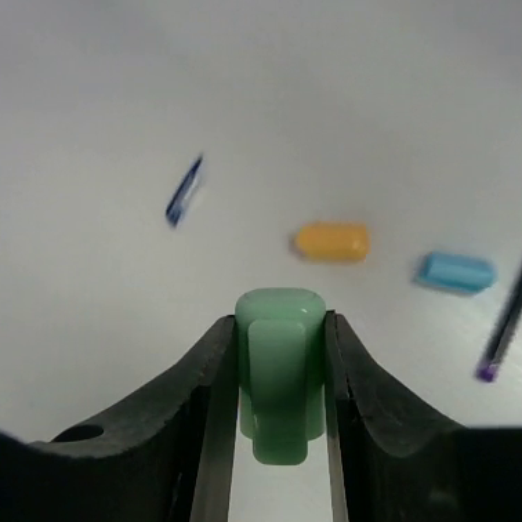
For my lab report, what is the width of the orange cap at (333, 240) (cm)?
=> 2.4 centimeters
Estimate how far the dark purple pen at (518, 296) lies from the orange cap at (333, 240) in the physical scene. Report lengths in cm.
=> 11.8 centimeters
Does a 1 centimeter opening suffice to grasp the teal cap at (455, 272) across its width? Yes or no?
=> no
